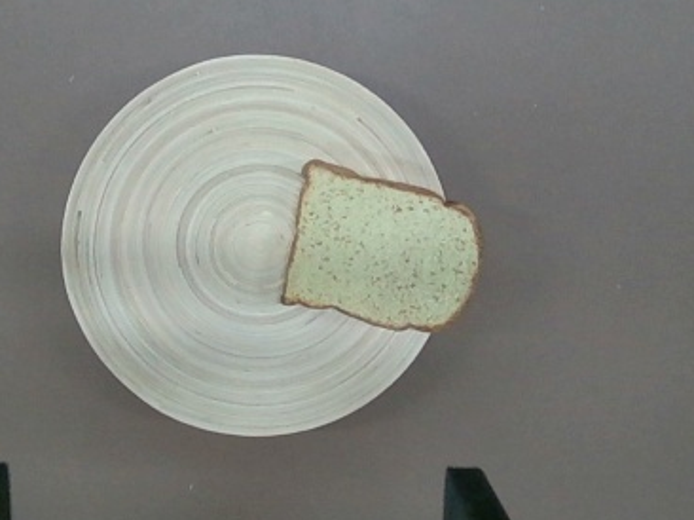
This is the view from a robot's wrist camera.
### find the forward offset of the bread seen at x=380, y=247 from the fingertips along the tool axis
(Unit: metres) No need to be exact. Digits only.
0.39

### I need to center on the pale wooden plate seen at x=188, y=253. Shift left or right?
left

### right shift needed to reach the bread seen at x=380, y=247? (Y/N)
Y

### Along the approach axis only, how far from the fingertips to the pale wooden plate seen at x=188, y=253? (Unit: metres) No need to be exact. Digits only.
0.43

